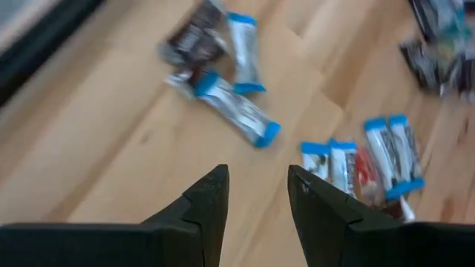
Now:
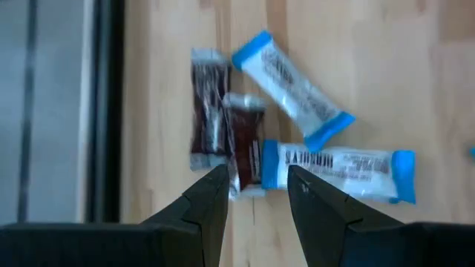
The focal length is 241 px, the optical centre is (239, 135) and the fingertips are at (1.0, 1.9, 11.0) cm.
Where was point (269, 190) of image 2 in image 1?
[195, 99]
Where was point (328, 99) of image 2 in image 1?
[260, 74]
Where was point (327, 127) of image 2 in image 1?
[252, 85]
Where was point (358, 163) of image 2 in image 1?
[253, 113]
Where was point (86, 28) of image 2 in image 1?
out of view
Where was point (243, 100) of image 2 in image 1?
[218, 39]
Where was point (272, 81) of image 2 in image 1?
[240, 41]
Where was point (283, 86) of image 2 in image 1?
[245, 48]
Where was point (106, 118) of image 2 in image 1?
out of view
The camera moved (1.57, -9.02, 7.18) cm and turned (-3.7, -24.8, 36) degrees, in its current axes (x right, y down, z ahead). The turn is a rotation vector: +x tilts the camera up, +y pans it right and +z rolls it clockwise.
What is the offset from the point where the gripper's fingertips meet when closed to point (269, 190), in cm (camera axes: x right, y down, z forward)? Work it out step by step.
Match in image 1: (195, 99)
Lens distortion: small
Corrected for the turn = (195, 99) rotated by (3.7, 24.8, -36) degrees = (276, 85)
Disparity in y = 85 - 190 = -105 px
Pixels from centre = 85 - 135 = -50 px
Depth = (focal length * move down - pixels from centre * move ahead) / disparity = (241 * (-9.02) - (-50) * 7.18) / (-105) = (-2173.82 - (-359)) / (-105) = -1814.82 / (-105) = 17.3 cm
Right of the camera = (x - centre x) * depth / focal length = (269 - 239) * 17.3 / 241 = 2.2 cm
Down from the camera = (y - centre y) * depth / focal length = (190 - 135) * 17.3 / 241 = 3.9 cm
Offset = (right, down, depth) - fingertips = (2.2, 3.9, 17.3) - (1.0, 1.9, 11.0) = (1.2, 2.0, 6.3) cm
Between the fingers? no
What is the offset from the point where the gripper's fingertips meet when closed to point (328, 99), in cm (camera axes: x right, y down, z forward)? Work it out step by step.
Match in image 1: (260, 74)
Lens distortion: small
Corrected for the turn = (260, 74) rotated by (3.7, 24.8, -36) degrees = (317, 16)
Disparity in y = 16 - 99 = -83 px
Pixels from centre = 16 - 135 = -119 px
Depth = (focal length * move down - pixels from centre * move ahead) / disparity = (241 * (-9.02) - (-119) * 7.18) / (-83) = (-2173.82 - (-854.42)) / (-83) = -1319.4 / (-83) = 15.9 cm
Right of the camera = (x - centre x) * depth / focal length = (328 - 239) * 15.9 / 241 = 5.9 cm
Down from the camera = (y - centre y) * depth / focal length = (99 - 135) * 15.9 / 241 = -2.4 cm
Offset = (right, down, depth) - fingertips = (5.9, -2.4, 15.9) - (1.0, 1.9, 11.0) = (4.9, -4.3, 4.9) cm
Between the fingers? no
